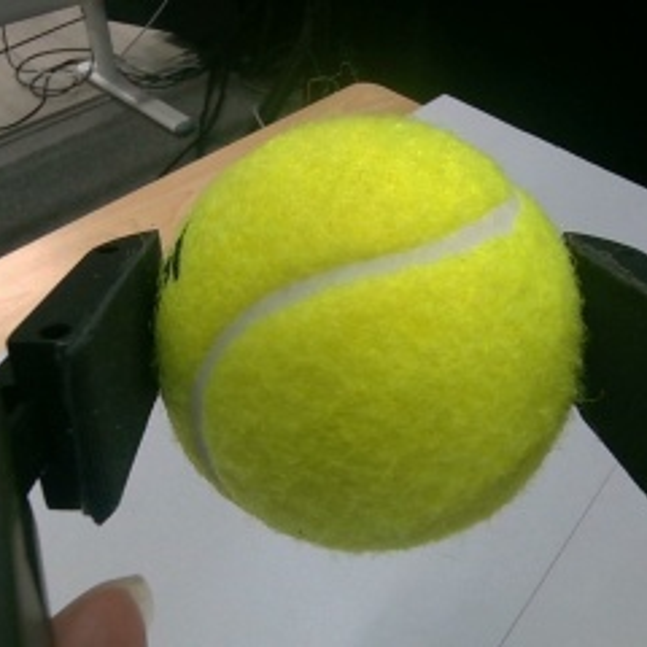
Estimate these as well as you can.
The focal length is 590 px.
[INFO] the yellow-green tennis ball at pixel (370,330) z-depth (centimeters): 7.7
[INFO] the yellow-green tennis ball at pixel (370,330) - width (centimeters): 6.7
